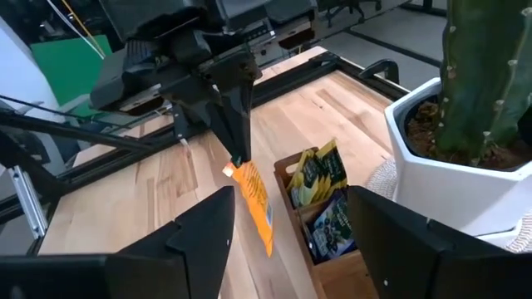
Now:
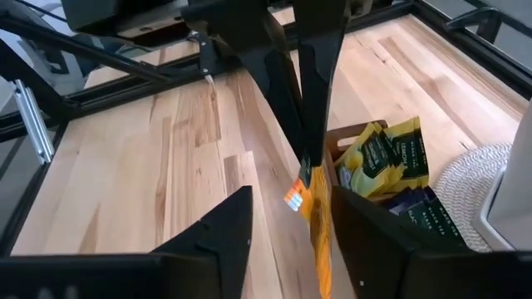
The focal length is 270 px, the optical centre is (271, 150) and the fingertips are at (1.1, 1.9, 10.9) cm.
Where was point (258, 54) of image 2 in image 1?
[202, 105]
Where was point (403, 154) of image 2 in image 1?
[329, 166]
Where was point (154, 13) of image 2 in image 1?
[140, 94]
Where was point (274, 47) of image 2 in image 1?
[209, 100]
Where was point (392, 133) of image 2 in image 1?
[321, 154]
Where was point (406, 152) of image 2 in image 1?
[331, 165]
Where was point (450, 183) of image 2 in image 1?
[375, 186]
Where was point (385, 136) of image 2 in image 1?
[316, 157]
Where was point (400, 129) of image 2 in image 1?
[325, 149]
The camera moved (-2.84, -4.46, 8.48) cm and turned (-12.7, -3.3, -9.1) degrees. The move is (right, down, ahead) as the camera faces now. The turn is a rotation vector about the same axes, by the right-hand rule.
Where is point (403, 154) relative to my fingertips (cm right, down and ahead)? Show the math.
Same point in image 1: (329, 166)
Lens distortion: small
Without the rotation = (329, 166) rotated by (12.7, 3.3, 9.1) degrees = (347, 116)
Parallax in x = 347 - 403 = -56 px
Pixels from centre = 347 - 271 = 76 px
Depth = (focal length · move right - pixels from centre · move ahead) / parallax = (270 · (-2.84) - 76 · 8.48) / (-56) = (-766.8 - 644.48) / (-56) = -1411.28 / (-56) = 25.2 cm
Right of the camera = (x - centre x) · depth / focal length = (403 - 271) · 25.2 / 270 = 12.3 cm
Down from the camera = (y - centre y) · depth / focal length = (154 - 150) · 25.2 / 270 = 0.4 cm
Offset = (right, down, depth) - fingertips = (12.3, 0.4, 25.2) - (1.1, 1.9, 10.9) = (11.2, -1.5, 14.3) cm
Between the fingers? no
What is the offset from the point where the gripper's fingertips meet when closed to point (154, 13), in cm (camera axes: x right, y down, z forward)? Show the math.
Same point in image 1: (140, 94)
Lens distortion: small
Without the rotation = (140, 94) rotated by (12.7, 3.3, 9.1) degrees = (165, 9)
Parallax in x = 165 - 154 = 11 px
Pixels from centre = 165 - 271 = -106 px
Depth = (focal length · move right - pixels from centre · move ahead) / parallax = (270 · (-2.84) - (-106) · 8.48) / 11 = (-766.8 - (-898.88)) / 11 = 132.08 / 11 = 12.0 cm
Right of the camera = (x - centre x) · depth / focal length = (154 - 271) · 12.0 / 270 = -5.2 cm
Down from the camera = (y - centre y) · depth / focal length = (13 - 150) · 12.0 / 270 = -6.1 cm
Offset = (right, down, depth) - fingertips = (-5.2, -6.1, 12.0) - (1.1, 1.9, 10.9) = (-6.3, -8.0, 1.1) cm
Between the fingers? no
